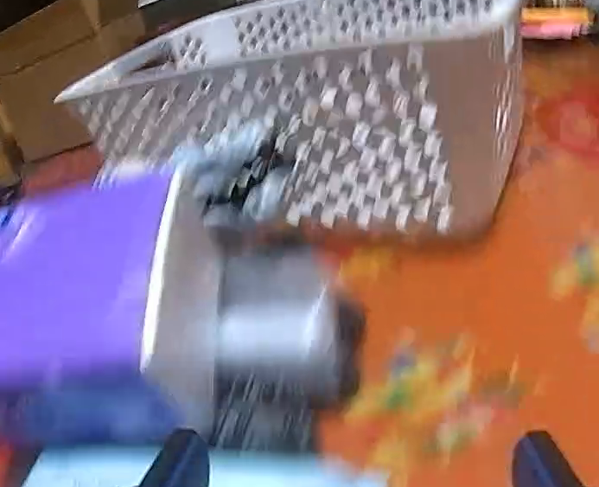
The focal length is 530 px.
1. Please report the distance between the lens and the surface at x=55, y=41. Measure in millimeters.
approx. 590 mm
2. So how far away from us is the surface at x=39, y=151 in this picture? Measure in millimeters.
approx. 700 mm
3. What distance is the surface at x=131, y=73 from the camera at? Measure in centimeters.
approx. 41 cm
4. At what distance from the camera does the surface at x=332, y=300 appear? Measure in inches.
approx. 9 in
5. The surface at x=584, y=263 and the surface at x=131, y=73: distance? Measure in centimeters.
approx. 36 cm
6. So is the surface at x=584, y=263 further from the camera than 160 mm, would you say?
yes
